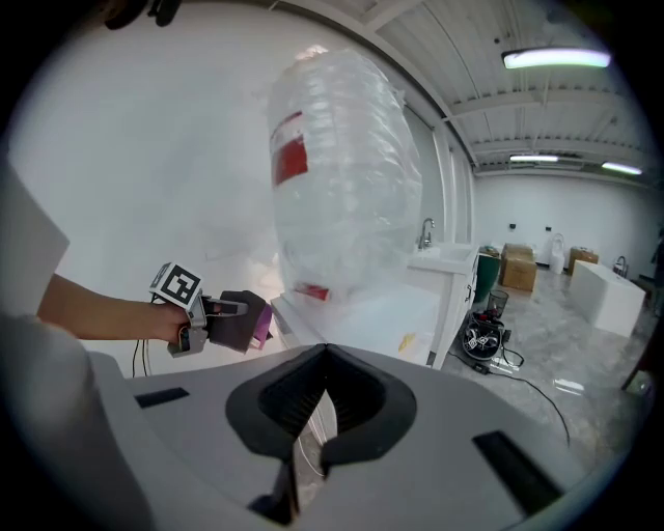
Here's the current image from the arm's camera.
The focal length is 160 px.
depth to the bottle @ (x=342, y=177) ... 7.0 inches.
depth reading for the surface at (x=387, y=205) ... 7.5 inches.
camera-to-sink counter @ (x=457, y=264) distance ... 25.2 inches.
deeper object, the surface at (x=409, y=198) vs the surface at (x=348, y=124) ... The surface at (x=409, y=198).
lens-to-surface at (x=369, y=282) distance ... 9.1 inches.
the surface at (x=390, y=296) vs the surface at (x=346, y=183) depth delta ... 3.8 inches.
